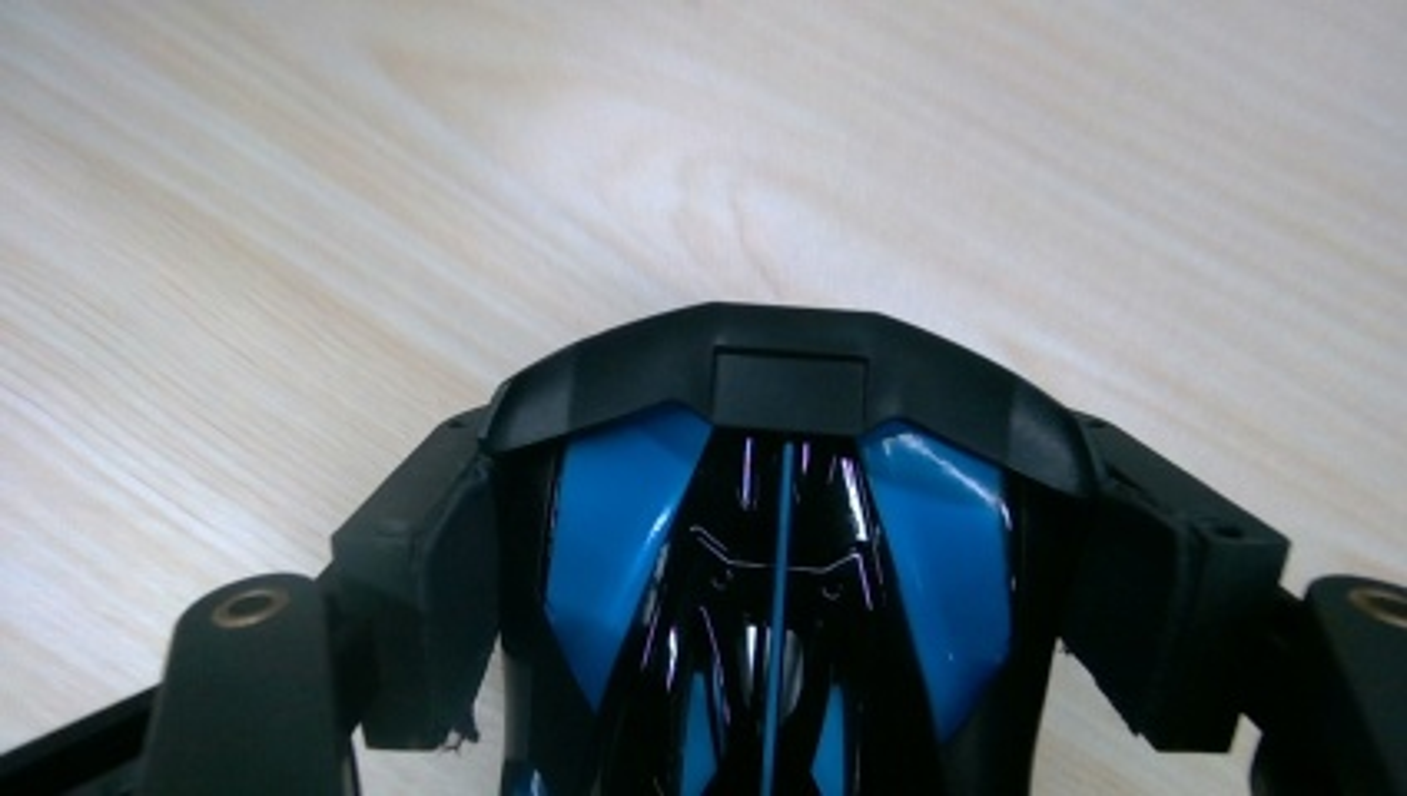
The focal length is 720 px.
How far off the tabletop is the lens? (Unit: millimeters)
~147 millimetres
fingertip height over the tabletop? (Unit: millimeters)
~39 millimetres
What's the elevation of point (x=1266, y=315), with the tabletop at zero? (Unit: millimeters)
~0 millimetres
